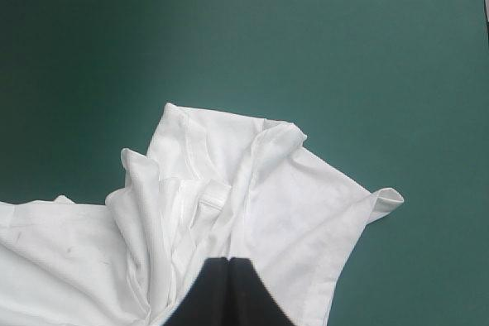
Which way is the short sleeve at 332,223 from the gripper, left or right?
Right.
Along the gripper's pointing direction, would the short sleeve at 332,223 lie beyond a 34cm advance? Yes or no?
No.
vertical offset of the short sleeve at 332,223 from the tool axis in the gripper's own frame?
11.4cm down.
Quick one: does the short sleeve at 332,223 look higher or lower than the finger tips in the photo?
Higher.
